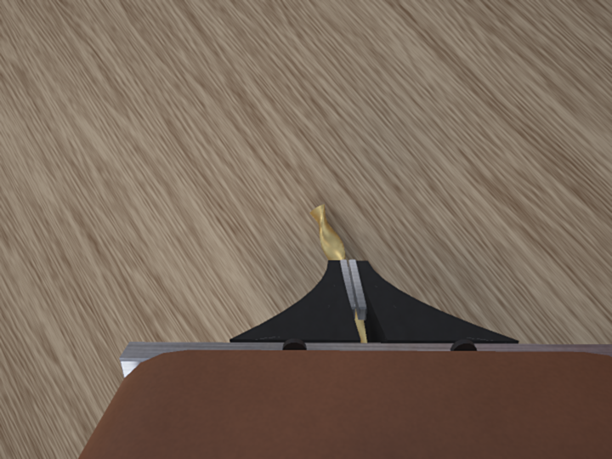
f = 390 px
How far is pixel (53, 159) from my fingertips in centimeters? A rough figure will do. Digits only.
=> 24
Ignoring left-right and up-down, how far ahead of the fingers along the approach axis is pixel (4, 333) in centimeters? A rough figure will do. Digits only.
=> 9
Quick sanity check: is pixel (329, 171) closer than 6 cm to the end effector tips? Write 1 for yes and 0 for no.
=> 0
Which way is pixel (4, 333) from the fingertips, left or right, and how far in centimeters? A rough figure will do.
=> left: 21
